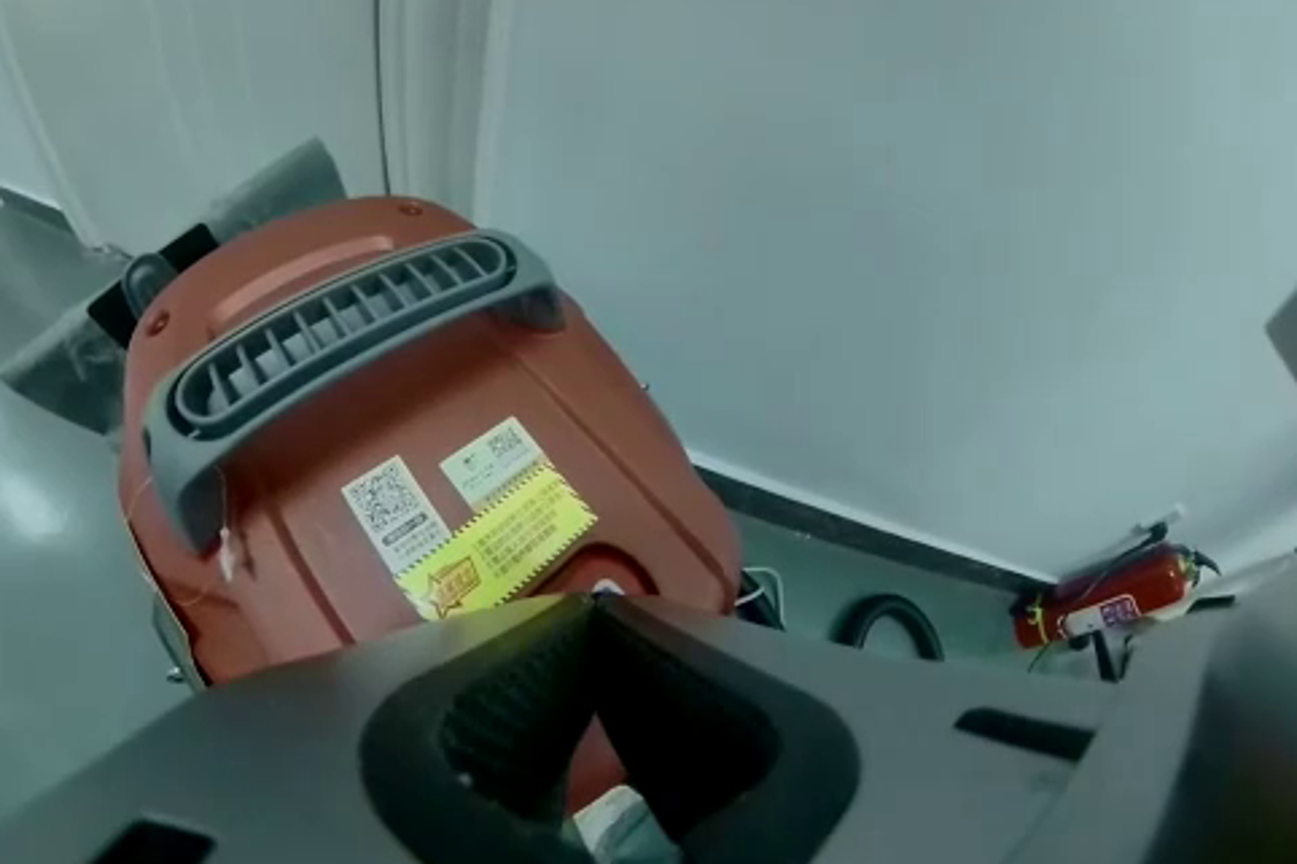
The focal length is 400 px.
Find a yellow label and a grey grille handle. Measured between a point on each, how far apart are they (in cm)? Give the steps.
Yellow label: pixel (536, 515), depth ≈ 12.9 cm
Grey grille handle: pixel (335, 329), depth ≈ 10.8 cm
Difference across the image ≈ 8.3 cm
Depth difference = 12.9 - 10.8 = 2.1 cm
Straight-line distance = √(difference across the image² + depth difference²) = √(8.3² + 2.1²) = 8.6 cm
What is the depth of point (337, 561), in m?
0.106
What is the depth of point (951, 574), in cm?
60.4
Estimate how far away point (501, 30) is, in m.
0.217
